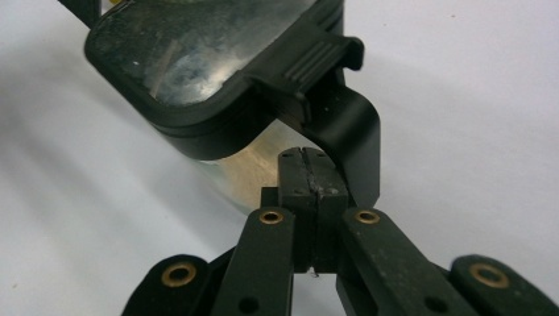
What's the z-distance of pixel (473, 281) from the camera, in inches?
=> The camera is separated from pixel (473, 281) by 2.1 inches.
How much more distant from the viewpoint is pixel (29, 159) than pixel (450, 148), in inches?
=> The range offset of pixel (29, 159) beyond pixel (450, 148) is 2.6 inches.
Is pixel (123, 149) nearer the camera than pixel (23, 66), or is it the reverse?
=> In the depth comparison of pixel (123, 149) and pixel (23, 66), the closer one is pixel (123, 149).
what depth is pixel (541, 41) at
Give it in inches.
=> Pixel (541, 41) is at a depth of 6.4 inches.
How far is pixel (450, 148) to pixel (123, 149), in inches?
=> Taking depth into account, pixel (450, 148) and pixel (123, 149) are 7.8 inches apart.
